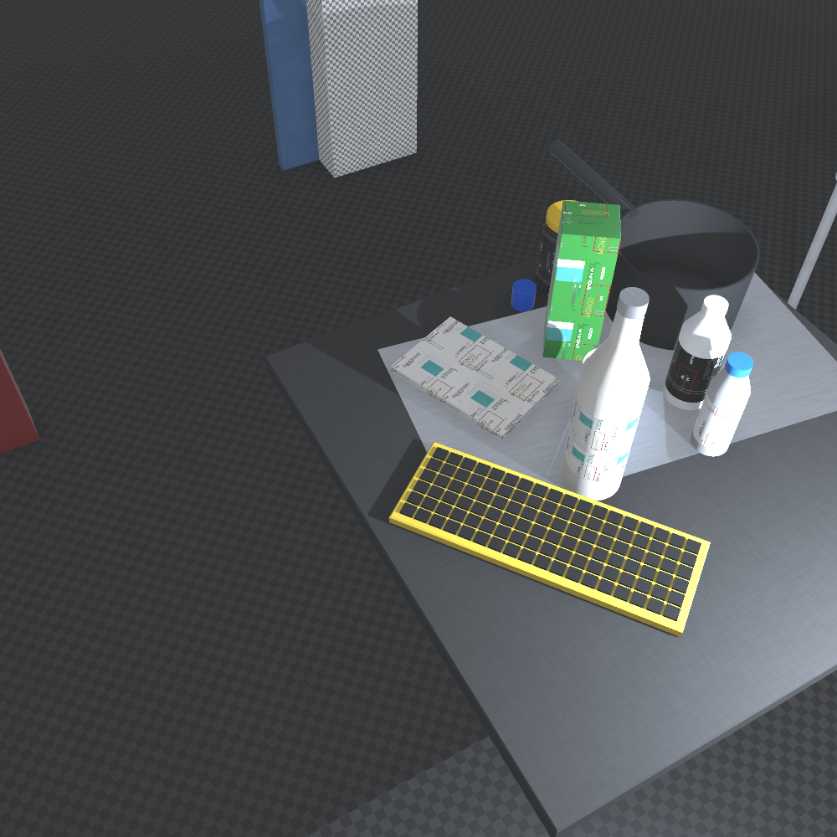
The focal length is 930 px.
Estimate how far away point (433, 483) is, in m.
1.150
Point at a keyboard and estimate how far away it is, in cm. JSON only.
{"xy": [554, 536], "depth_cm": 109.7}
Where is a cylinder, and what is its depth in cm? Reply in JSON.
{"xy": [523, 295], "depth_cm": 134.8}
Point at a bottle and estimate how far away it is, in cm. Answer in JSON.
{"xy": [608, 404], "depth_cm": 101.9}
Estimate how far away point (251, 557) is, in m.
2.095
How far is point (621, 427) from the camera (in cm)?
104.8
